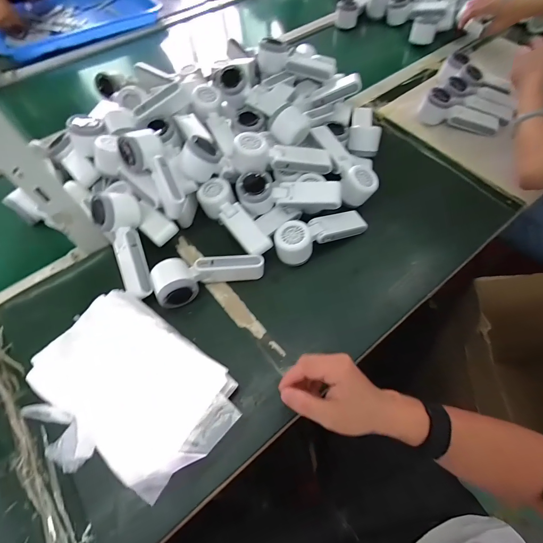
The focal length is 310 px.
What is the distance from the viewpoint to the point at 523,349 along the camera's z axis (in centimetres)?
86.2

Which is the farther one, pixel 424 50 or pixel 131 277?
pixel 424 50

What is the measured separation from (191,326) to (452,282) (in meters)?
0.587

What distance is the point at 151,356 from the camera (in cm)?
41.4

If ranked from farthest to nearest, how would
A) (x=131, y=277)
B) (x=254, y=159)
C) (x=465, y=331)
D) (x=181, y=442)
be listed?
(x=465, y=331)
(x=254, y=159)
(x=131, y=277)
(x=181, y=442)

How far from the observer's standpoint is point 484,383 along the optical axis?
579 millimetres

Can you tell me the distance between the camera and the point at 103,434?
0.358m

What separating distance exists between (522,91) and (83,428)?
3.056 ft

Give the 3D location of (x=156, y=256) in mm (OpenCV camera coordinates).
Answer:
(-181, -23, 494)

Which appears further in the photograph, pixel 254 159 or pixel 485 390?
pixel 485 390

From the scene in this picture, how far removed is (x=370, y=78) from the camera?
3.334ft

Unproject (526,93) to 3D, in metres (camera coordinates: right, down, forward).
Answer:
(0.494, -0.345, 0.600)

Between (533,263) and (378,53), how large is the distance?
75.3 cm

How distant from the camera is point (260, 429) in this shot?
403mm

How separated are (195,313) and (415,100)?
65.0 centimetres

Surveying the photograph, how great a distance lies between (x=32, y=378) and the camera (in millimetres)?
393

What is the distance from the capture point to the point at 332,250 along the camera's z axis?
0.550 m

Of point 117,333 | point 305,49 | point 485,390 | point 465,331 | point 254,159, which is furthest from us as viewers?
point 305,49

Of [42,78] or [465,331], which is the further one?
[42,78]

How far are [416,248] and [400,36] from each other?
2.229 feet

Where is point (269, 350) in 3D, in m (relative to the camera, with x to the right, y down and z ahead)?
(-0.002, 0.115, 0.447)

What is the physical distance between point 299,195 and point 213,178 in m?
0.156

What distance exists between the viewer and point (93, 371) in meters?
0.399
